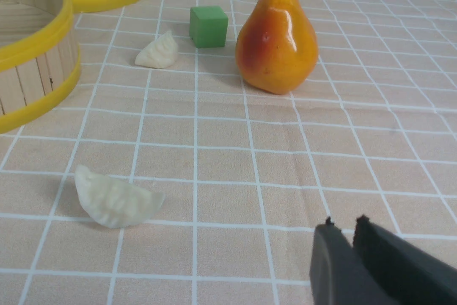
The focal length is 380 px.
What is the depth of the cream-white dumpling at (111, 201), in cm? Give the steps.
Physical size ≈ 5.3 cm
Edge pixels: (76, 189), (152, 216)
Size in the image = sqrt((152 - 76)^2 + (216 - 189)^2) = 81 px
Distance = focal length * physical size / size in the image = 380 * 5.3 / 81 = 24.9 cm
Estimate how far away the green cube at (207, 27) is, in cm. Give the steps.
Physical size ≈ 4.5 cm
Edge pixels: (189, 27), (227, 27)
Size in the image = 227 - 189 = 38 px
Distance = focal length * physical size / size in the image = 380 * 4.5 / 38 = 45.0 cm
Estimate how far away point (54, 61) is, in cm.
33.3
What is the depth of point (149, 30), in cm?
47.9
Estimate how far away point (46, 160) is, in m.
0.303
